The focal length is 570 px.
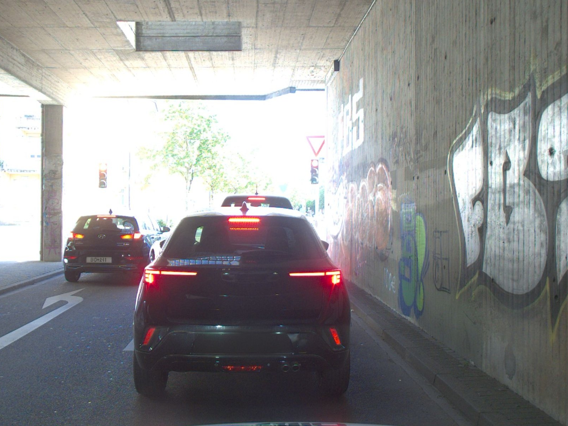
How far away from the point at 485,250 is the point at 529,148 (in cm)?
119

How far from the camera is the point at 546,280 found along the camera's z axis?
14.2 feet

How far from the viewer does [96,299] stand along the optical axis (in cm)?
967

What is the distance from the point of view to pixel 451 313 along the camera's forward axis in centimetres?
628

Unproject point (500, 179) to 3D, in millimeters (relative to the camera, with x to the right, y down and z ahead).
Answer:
(1909, -281, 5107)

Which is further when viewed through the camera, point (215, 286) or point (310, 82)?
point (310, 82)

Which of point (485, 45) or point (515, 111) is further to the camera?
point (485, 45)

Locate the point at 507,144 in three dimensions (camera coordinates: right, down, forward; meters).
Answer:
(1.92, -0.56, 4.98)

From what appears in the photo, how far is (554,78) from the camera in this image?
4.19 metres

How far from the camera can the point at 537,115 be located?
177 inches

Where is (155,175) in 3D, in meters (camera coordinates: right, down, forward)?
(-12.72, -3.54, 56.50)

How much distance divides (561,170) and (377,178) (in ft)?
18.7

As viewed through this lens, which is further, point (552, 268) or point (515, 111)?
point (515, 111)

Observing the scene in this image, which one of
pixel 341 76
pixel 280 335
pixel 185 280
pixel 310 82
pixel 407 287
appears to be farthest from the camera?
pixel 310 82

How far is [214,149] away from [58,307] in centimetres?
4776

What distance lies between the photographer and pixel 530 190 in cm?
455

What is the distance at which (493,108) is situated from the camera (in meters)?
5.24

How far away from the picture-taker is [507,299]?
4.96m

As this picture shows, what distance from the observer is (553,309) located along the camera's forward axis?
423 cm

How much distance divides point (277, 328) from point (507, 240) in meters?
2.18

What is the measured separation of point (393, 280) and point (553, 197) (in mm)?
4609

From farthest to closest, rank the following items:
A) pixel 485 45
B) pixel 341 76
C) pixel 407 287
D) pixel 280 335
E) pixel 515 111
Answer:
pixel 341 76 → pixel 407 287 → pixel 485 45 → pixel 515 111 → pixel 280 335

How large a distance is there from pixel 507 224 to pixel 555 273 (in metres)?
0.85
